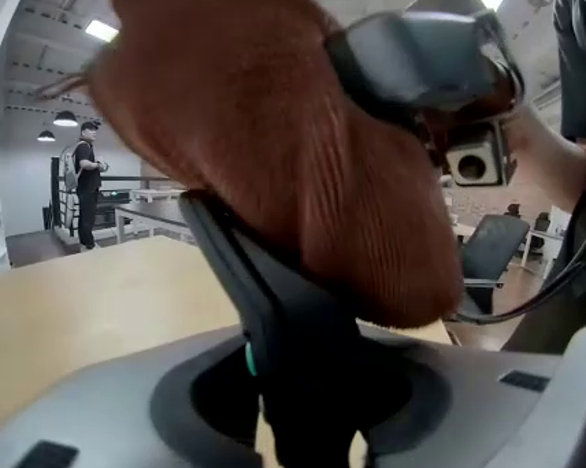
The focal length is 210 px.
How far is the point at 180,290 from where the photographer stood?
42.1cm

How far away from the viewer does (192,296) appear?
40.9 centimetres

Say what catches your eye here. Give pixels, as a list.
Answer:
- brown cloth (264, 107)

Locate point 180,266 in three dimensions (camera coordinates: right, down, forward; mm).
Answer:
(-318, 94, 537)

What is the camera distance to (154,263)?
52.8cm

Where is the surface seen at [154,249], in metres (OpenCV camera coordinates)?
(-0.471, 0.059, 0.622)

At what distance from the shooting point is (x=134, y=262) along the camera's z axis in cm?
50.9

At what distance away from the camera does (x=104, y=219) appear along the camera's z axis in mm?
3042

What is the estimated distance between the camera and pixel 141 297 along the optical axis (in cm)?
36.5

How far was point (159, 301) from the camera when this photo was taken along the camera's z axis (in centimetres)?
36.8

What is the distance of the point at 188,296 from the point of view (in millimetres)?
406
